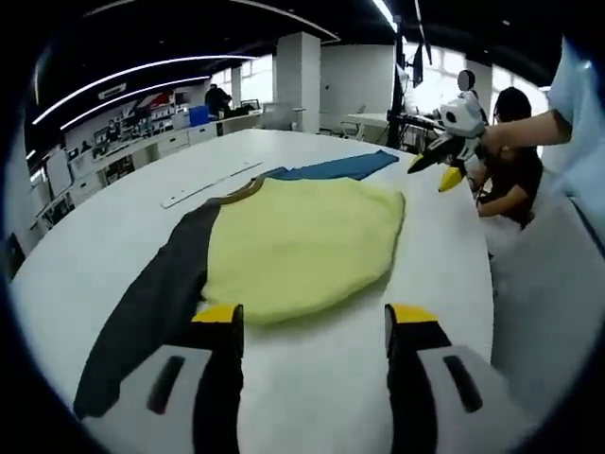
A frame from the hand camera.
Query: Can you see whether the brown collar located at (241, 192) or the spot at pixel (209, 127) is farther from the camera?
A: the brown collar located at (241, 192)
B: the spot at pixel (209, 127)
Result: B: the spot at pixel (209, 127)
Query: Need depth of the spot at pixel (449, 273) from the camera.
A: 0.136 m
B: 0.206 m
Result: B: 0.206 m
Query: Please report the distance between the lens and the blue sleeve located at (336, 168).
A: 0.480 m
B: 0.319 m
Result: A: 0.480 m
Query: depth check: the thin pale strip located at (208, 184) vs the dark grey sleeve located at (151, 303), which is farther
A: the dark grey sleeve
B: the thin pale strip
Result: B: the thin pale strip
Query: Distance from camera: which is greater, the spot at pixel (373, 382) or the spot at pixel (233, 245)?
A: the spot at pixel (233, 245)
B: the spot at pixel (373, 382)
Result: A: the spot at pixel (233, 245)
Query: Estimate the distance from the camera to the spot at pixel (364, 267).
A: 0.119 m
B: 0.322 m
C: 0.529 m
D: 0.196 m
Result: D: 0.196 m
Query: I'd like the distance from the camera to the spot at pixel (251, 265).
A: 0.214 m
B: 0.126 m
Result: A: 0.214 m
Query: Range to the spot at pixel (333, 253)?
A: 0.454 m
B: 0.217 m
C: 0.104 m
D: 0.050 m
Result: B: 0.217 m
